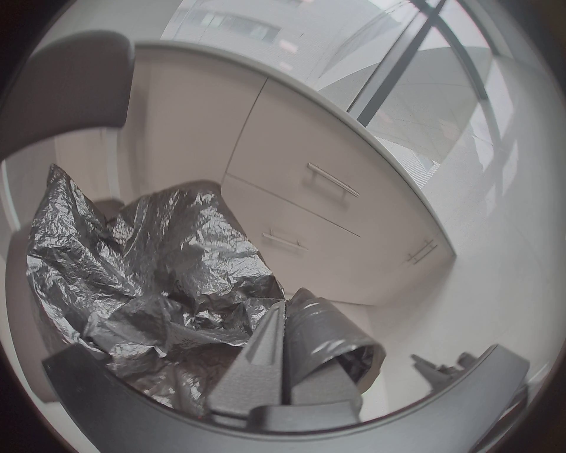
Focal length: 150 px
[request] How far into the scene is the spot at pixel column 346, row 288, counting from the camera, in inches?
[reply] 28.6 in
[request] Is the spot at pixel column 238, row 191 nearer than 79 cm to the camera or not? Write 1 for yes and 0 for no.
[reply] 1
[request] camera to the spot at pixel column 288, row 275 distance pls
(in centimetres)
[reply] 61.5 cm
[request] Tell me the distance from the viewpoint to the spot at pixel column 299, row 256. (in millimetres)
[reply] 533 mm
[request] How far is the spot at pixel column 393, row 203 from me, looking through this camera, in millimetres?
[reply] 386 mm
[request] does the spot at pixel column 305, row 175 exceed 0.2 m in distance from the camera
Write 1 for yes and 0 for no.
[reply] 1
